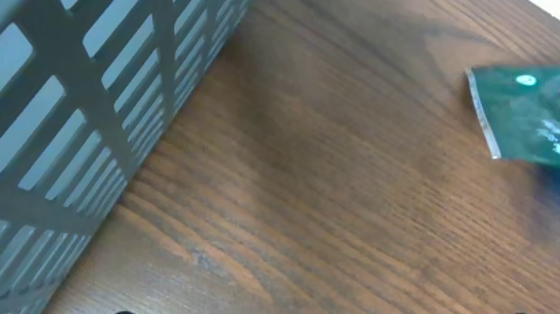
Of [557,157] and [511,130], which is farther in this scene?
[511,130]

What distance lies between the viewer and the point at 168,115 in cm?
30.5

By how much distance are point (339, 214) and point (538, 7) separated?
0.291 meters

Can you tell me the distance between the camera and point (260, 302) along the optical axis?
31.1cm

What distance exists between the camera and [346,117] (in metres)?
0.357

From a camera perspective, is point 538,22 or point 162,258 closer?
point 162,258

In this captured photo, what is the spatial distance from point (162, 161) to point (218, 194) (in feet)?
0.151

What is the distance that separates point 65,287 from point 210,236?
0.097 m

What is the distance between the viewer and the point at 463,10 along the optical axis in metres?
0.402

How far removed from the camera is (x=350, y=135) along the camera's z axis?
35.4cm

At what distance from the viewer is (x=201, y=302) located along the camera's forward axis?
305mm

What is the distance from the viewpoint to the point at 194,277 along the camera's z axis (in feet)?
1.014

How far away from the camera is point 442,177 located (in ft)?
1.169

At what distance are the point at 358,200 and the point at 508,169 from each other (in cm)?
14.0

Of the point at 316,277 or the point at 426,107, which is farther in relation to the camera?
the point at 426,107

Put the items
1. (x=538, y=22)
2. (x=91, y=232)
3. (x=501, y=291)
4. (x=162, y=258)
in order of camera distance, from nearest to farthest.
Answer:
(x=91, y=232)
(x=162, y=258)
(x=501, y=291)
(x=538, y=22)

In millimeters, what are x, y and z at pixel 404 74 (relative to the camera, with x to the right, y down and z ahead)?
(106, -70, 376)

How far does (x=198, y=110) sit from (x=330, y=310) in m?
0.176

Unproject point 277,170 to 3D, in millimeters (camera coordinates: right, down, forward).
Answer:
(-1, 11, 337)

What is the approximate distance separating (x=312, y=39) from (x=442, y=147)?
14.1 cm

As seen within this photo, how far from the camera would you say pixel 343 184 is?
0.342m

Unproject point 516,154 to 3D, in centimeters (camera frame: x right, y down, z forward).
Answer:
(17.1, -0.2, 30.8)

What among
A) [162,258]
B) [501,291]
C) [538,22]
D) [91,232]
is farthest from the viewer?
[538,22]
